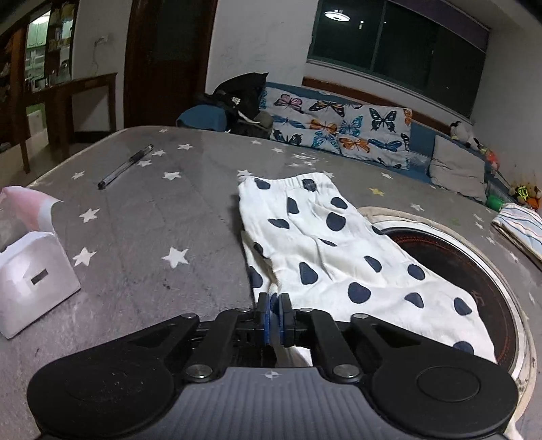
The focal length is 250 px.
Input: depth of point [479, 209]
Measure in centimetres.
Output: 45.8 cm
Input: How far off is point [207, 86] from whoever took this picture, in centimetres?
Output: 174.4 cm
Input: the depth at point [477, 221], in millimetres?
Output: 386 mm
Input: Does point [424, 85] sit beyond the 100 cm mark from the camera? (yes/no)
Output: Yes
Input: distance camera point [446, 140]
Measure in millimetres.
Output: 1565 mm
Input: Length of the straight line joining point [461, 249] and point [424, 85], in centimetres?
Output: 272.3 cm
